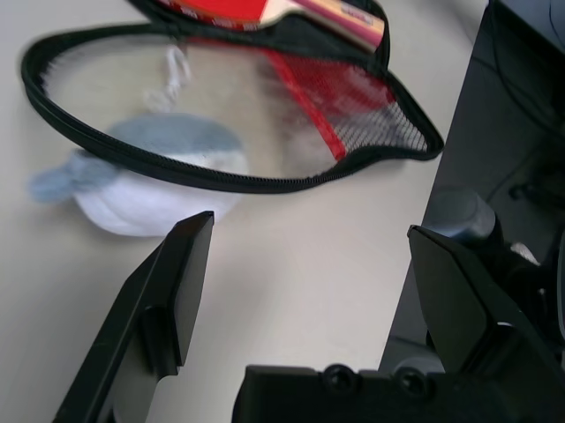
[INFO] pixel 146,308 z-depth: 0.08 m
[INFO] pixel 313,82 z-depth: 0.29 m
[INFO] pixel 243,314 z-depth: 0.21 m
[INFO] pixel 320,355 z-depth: 0.22 m
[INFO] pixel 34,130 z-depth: 0.20 m
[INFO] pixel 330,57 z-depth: 0.30 m
